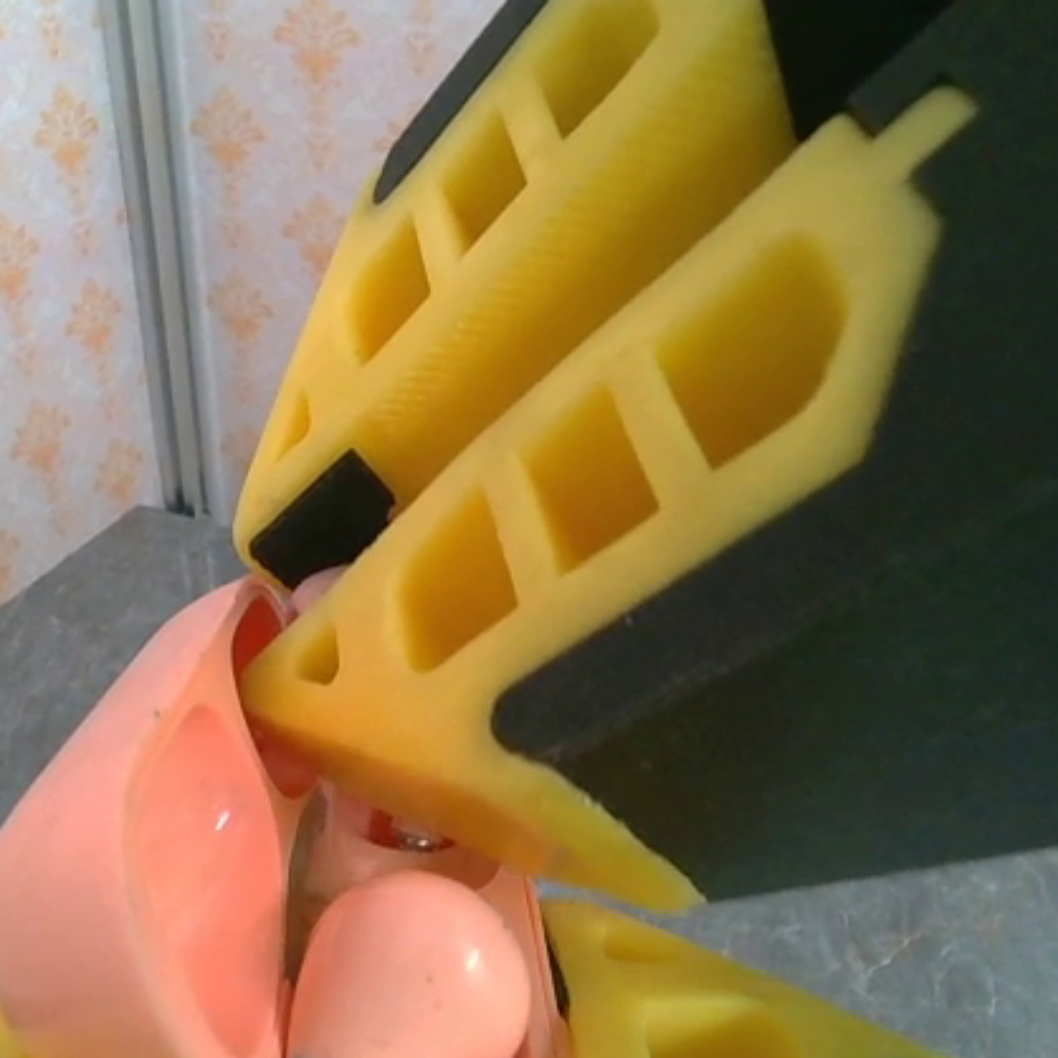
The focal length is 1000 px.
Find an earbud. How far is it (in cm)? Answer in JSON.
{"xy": [411, 1008], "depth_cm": 6.5}
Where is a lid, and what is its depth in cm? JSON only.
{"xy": [130, 902], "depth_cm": 5.7}
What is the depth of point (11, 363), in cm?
65.1
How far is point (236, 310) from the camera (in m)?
0.752
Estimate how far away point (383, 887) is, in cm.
7.1
